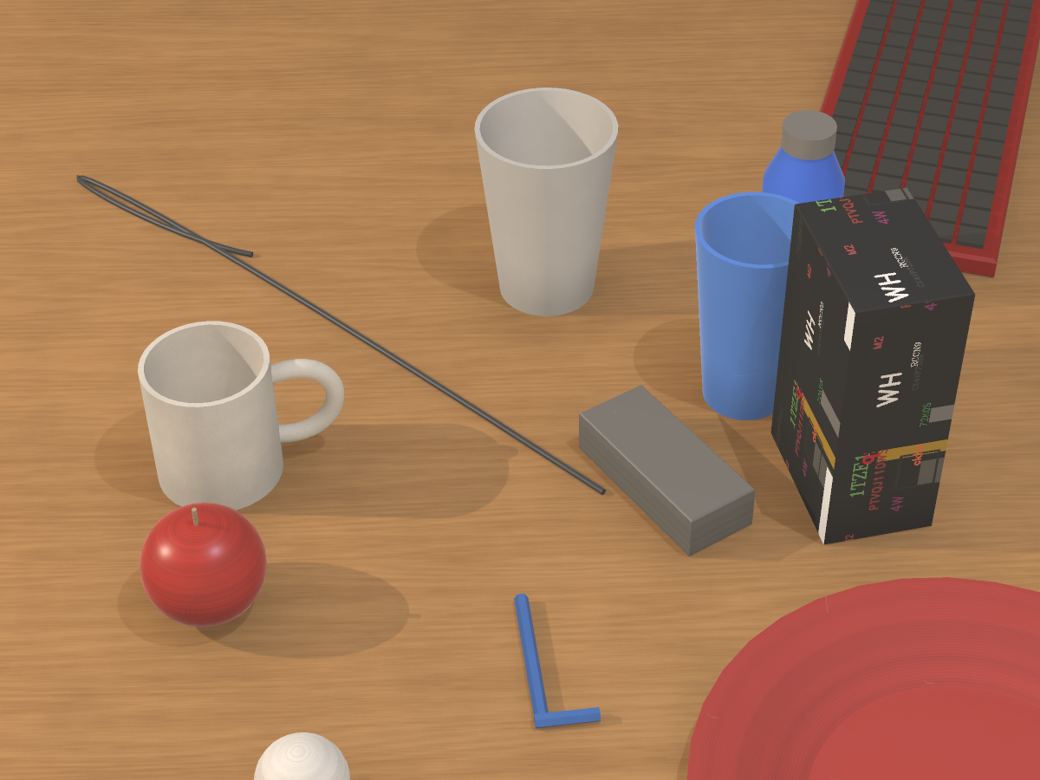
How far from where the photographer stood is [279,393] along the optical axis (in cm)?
108.4

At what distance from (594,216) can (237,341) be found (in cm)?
21.9

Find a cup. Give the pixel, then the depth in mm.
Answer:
(742, 299), 997 mm

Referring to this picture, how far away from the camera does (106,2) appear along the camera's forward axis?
55.34 inches

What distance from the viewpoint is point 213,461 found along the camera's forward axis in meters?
0.99

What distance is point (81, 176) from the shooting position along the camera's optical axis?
4.058ft

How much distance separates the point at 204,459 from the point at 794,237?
0.32 m

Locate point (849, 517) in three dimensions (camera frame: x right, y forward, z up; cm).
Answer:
(16.9, 98.1, -6.5)

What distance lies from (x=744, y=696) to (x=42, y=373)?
1.495ft

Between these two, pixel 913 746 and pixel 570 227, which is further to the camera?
pixel 570 227

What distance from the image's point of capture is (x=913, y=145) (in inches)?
48.58

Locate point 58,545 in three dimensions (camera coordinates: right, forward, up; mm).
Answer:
(-240, 998, -81)

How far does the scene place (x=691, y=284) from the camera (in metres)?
1.15

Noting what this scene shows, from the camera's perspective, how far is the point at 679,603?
3.159ft

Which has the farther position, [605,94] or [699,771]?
[605,94]

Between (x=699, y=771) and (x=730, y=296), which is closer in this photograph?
(x=699, y=771)

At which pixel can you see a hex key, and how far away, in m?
[536, 677], 0.921 m

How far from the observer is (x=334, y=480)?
40.60 inches

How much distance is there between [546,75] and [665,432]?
15.51 inches
